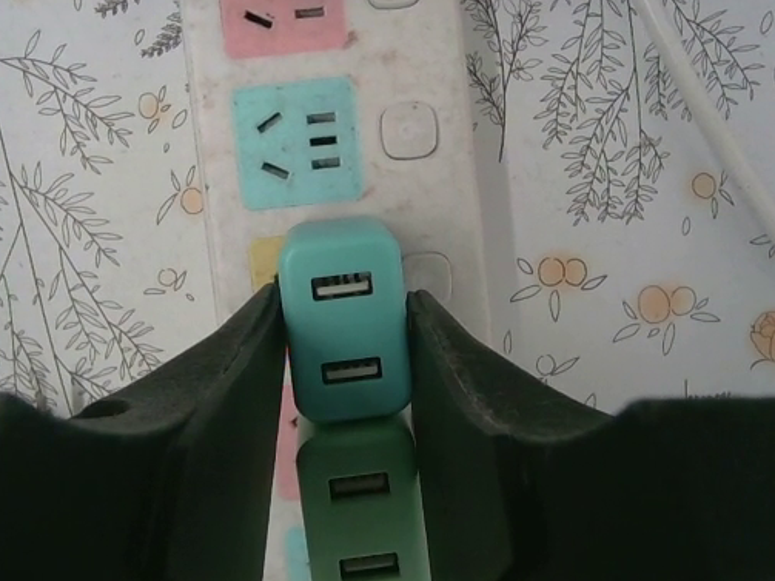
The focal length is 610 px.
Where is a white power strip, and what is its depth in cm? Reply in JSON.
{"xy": [450, 40], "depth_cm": 16.7}
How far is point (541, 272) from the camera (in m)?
0.202
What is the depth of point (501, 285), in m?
0.202
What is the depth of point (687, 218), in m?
0.202
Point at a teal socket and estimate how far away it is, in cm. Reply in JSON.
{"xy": [298, 144], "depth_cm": 16.8}
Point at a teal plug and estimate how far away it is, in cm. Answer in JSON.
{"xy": [342, 295], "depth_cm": 12.9}
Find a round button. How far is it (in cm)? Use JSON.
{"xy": [409, 130], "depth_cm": 16.8}
